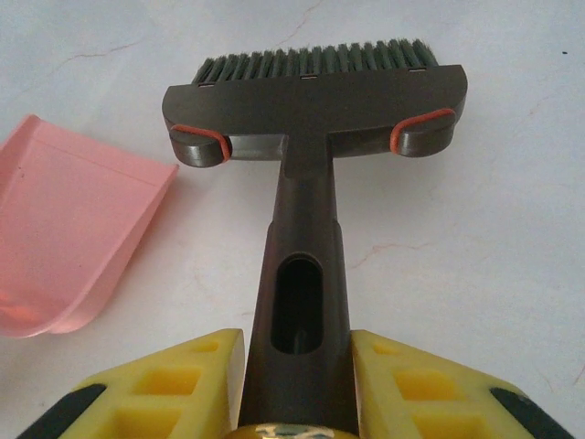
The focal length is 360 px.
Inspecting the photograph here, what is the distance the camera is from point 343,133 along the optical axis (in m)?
0.142

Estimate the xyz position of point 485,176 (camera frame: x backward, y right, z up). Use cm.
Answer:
(-19.4, 10.6, 2.4)

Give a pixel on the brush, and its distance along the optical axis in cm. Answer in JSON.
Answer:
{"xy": [315, 96], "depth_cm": 16.0}

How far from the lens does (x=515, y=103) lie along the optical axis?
204 millimetres

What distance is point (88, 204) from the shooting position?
253 millimetres

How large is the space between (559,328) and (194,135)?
0.607 ft

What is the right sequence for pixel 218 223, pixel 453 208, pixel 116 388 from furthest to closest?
pixel 218 223, pixel 453 208, pixel 116 388

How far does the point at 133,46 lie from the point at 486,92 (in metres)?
0.278

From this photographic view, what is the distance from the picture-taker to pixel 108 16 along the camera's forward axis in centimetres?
32.9

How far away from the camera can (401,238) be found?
7.62 inches

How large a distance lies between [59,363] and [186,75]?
0.711ft

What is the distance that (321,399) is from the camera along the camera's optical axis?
70mm

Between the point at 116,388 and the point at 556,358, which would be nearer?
the point at 116,388

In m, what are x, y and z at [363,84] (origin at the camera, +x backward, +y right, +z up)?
(-0.162, 0.033, 0.061)

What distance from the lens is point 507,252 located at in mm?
178

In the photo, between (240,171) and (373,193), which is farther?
(240,171)

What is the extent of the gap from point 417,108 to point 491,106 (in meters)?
0.092

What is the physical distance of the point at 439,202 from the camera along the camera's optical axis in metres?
0.195
